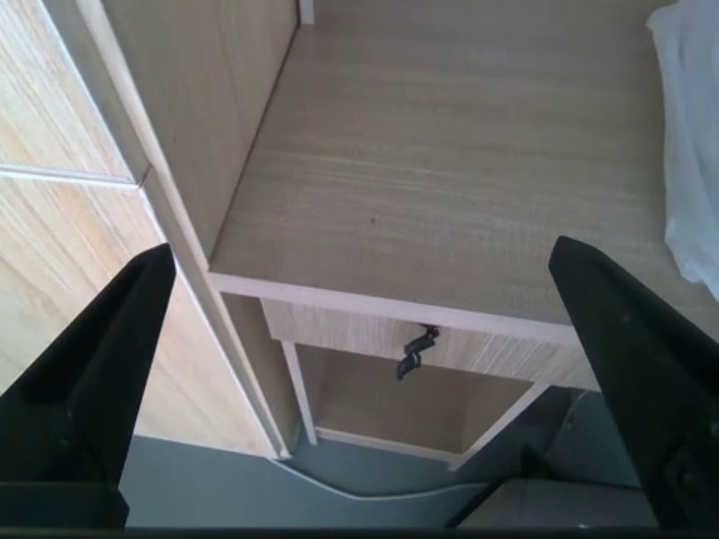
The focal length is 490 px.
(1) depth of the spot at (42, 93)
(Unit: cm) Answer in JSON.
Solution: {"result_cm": 21.2}
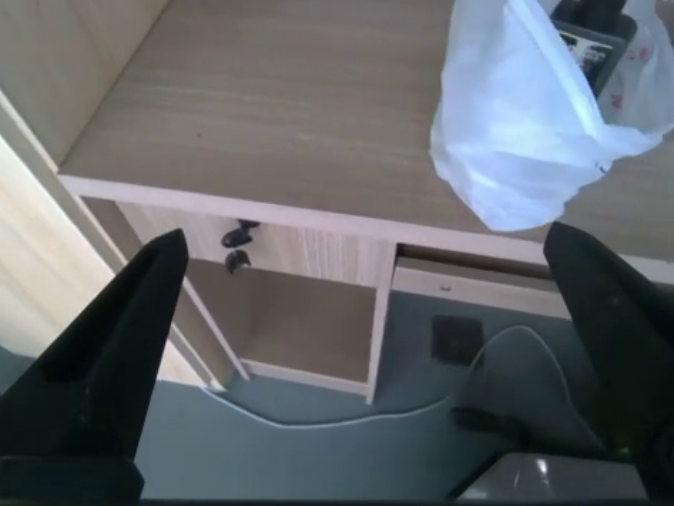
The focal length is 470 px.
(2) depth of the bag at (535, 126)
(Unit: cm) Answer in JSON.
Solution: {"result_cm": 29.9}
